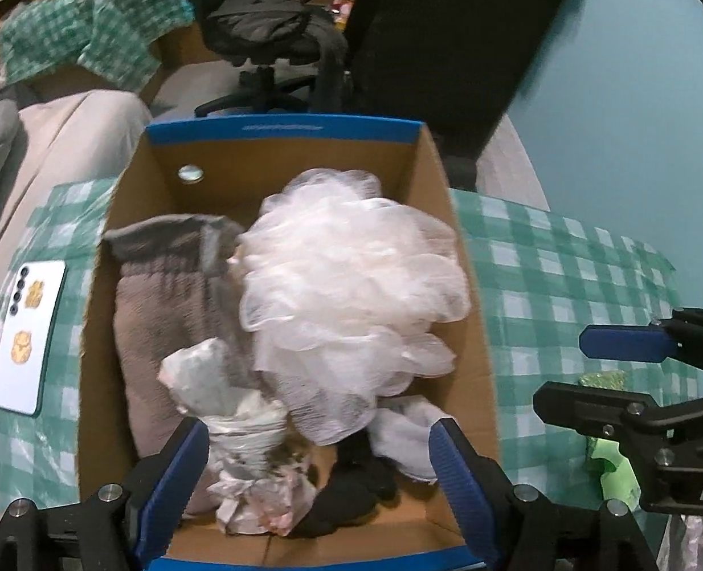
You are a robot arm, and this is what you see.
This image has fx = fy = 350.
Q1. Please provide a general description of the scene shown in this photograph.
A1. An open cardboard box with blue edges rests on a green and white checked cloth and holds a white mesh bath puff, a grey-brown textile item, crumpled white plastic and a dark fabric item. Black gripper fingers with blue pads are visible near the bottom and right edges. An office chair and a pale blue-green wall appear in the background.

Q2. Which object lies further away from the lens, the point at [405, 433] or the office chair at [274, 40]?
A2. the office chair

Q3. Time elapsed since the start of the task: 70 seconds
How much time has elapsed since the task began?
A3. 70 seconds

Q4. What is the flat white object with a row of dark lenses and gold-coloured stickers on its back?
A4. A mobile phone

